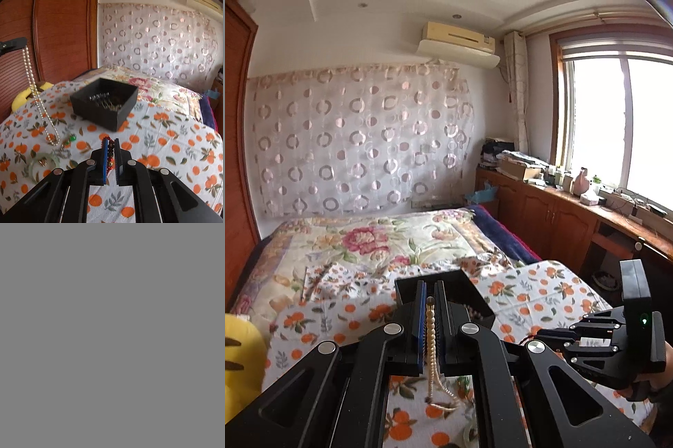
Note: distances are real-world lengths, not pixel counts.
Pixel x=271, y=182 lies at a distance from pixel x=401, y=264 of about 170.7 cm.
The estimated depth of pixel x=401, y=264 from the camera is 93.0 cm.
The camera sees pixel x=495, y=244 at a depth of 120.3 cm.
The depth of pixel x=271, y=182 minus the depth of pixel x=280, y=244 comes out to 61.7 cm.
